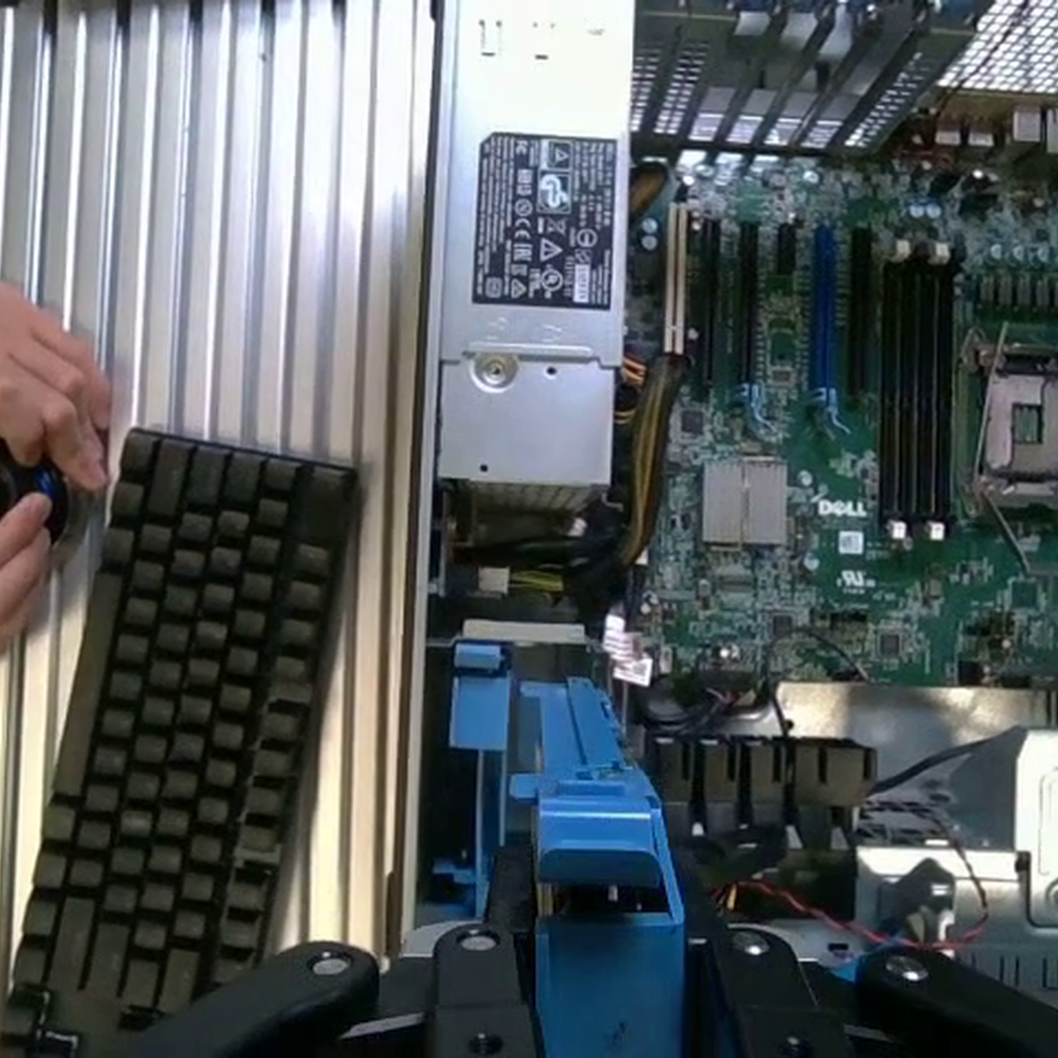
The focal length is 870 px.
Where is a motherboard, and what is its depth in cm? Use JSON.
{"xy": [926, 430], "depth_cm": 46.6}
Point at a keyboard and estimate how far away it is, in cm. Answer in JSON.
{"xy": [197, 695], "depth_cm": 44.0}
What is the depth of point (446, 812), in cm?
34.6
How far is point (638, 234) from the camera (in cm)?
46.4
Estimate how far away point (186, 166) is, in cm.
48.7
